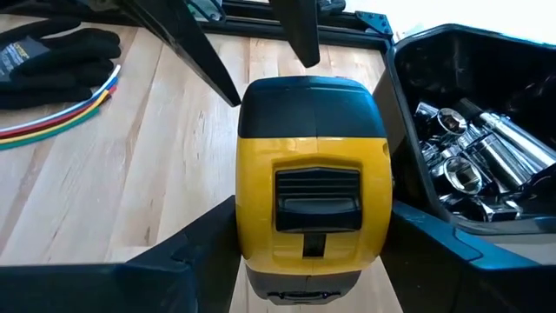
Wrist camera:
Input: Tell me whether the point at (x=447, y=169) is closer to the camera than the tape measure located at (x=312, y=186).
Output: No.
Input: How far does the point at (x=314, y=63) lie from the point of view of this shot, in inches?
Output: Roughly 5.3 inches from the viewpoint.
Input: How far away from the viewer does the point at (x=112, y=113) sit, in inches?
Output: 13.7 inches, roughly.
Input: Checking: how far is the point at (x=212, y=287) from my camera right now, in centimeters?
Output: 7.1 centimeters, roughly.
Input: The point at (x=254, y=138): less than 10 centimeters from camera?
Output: Yes.
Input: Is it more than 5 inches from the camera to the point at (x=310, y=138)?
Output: No.
